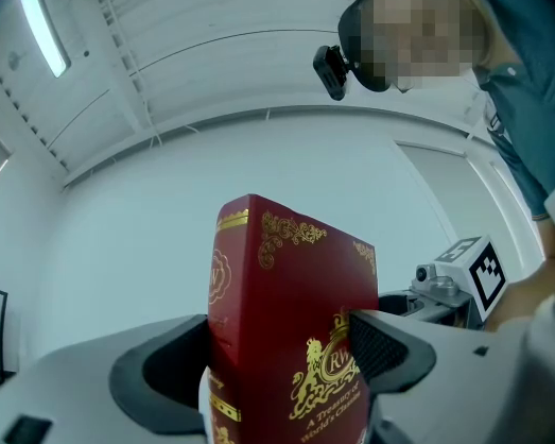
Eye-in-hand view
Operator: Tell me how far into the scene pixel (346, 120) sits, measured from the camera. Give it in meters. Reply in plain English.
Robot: About 1.131 meters from the camera.
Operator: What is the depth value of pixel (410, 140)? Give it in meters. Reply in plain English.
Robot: It's about 1.208 meters away.
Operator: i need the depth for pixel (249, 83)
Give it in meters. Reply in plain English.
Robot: It's about 1.069 meters away.
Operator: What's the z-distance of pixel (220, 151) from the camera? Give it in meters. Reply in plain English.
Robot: About 1.002 meters.
